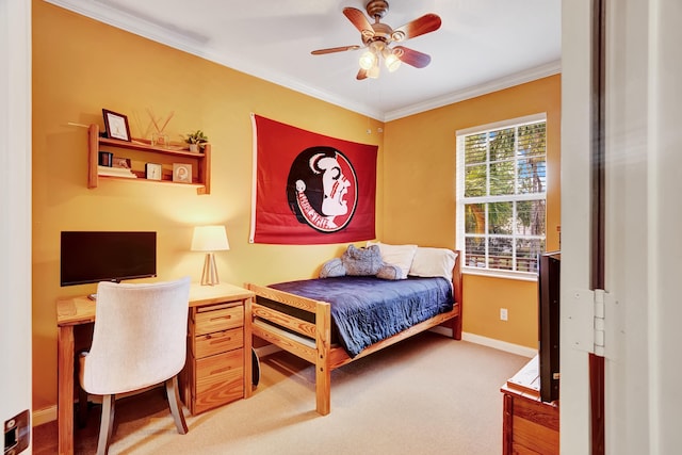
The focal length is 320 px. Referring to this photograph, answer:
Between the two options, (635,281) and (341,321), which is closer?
(635,281)

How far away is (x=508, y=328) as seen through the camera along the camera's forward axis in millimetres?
3299

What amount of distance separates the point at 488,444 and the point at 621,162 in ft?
6.48

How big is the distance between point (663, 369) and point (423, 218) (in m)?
3.57

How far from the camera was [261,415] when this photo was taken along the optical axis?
217 centimetres

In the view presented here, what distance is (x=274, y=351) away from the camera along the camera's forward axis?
3230mm

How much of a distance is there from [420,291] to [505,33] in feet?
7.46

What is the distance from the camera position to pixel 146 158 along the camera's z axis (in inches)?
97.5

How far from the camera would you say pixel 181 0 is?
2.18 m

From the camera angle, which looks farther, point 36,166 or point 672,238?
point 36,166

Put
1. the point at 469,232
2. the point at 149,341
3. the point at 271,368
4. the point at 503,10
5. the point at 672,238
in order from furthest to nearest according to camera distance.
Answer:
the point at 469,232 → the point at 271,368 → the point at 503,10 → the point at 149,341 → the point at 672,238

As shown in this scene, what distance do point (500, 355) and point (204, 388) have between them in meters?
2.70

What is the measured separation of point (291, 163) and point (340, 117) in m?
0.98

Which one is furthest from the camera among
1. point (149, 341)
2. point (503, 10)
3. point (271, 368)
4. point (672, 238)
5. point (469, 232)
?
point (469, 232)

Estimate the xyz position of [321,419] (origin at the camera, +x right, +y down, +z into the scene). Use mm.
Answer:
(-130, 1266, 2137)

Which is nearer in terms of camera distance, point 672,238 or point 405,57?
point 672,238

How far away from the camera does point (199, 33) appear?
2.57 metres

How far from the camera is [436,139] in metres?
3.86

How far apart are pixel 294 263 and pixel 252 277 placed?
51cm

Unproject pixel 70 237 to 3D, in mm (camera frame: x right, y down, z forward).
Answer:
(-1695, 60, 2031)

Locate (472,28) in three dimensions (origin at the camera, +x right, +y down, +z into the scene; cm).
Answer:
(101, -152, 247)

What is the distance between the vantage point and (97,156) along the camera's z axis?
214 cm

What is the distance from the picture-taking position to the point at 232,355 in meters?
2.29
